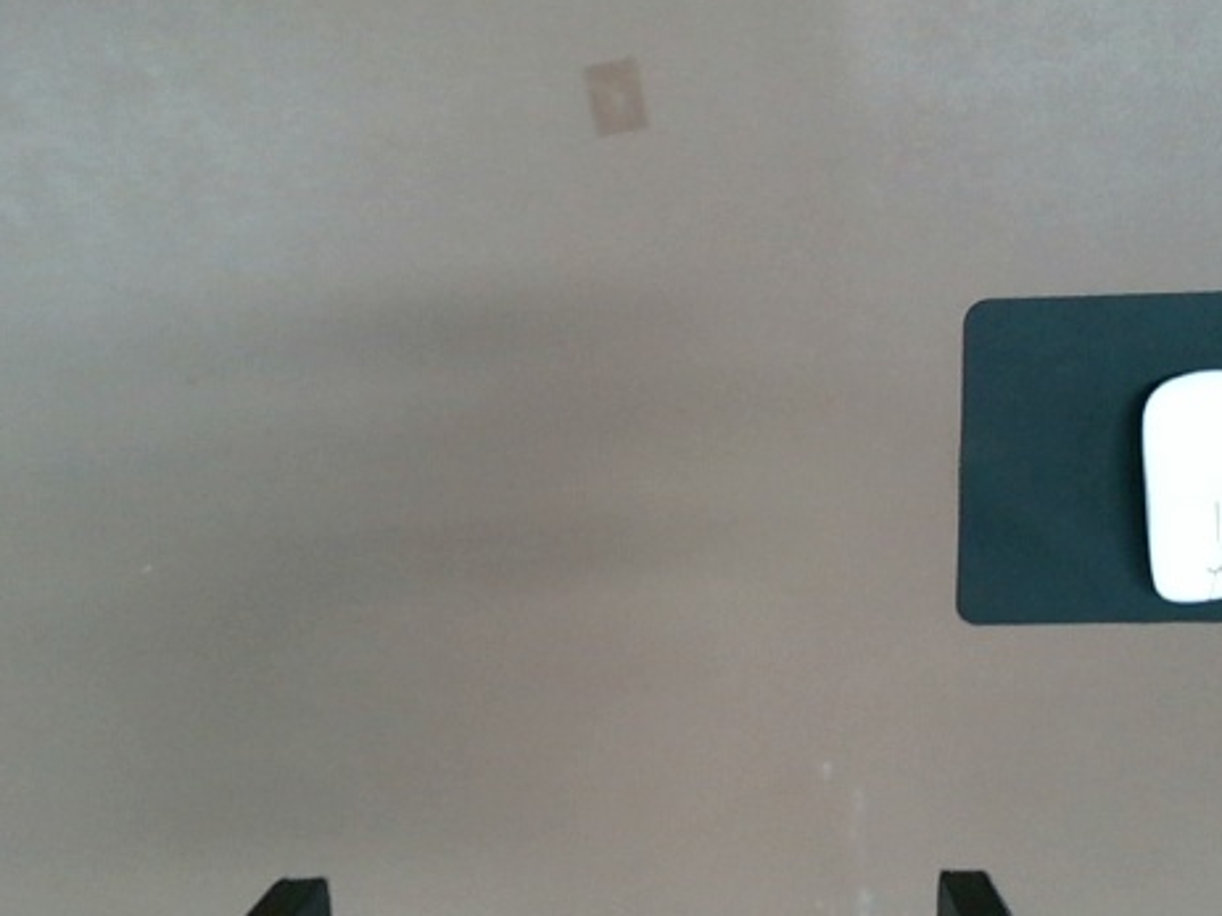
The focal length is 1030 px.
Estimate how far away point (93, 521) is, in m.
0.535
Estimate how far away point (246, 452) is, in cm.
51.5
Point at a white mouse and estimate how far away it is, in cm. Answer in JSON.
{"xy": [1210, 428], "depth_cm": 45.9}
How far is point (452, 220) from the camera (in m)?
0.470
